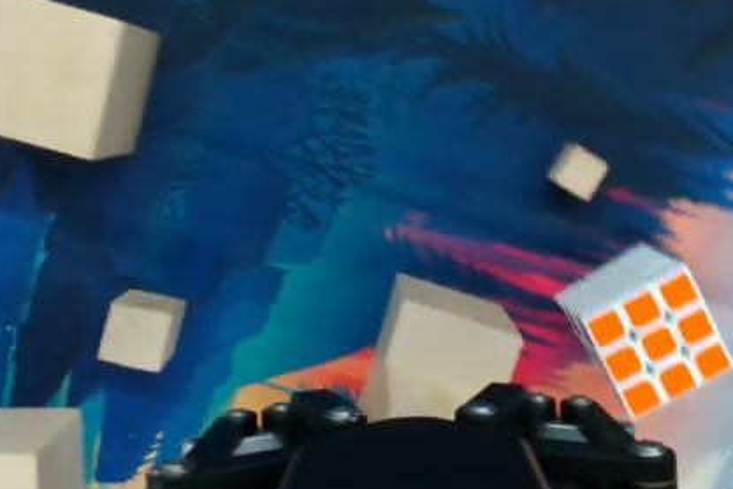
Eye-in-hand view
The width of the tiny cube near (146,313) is 33 mm.
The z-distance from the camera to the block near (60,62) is 339 mm.
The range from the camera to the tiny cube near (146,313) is 383 mm.
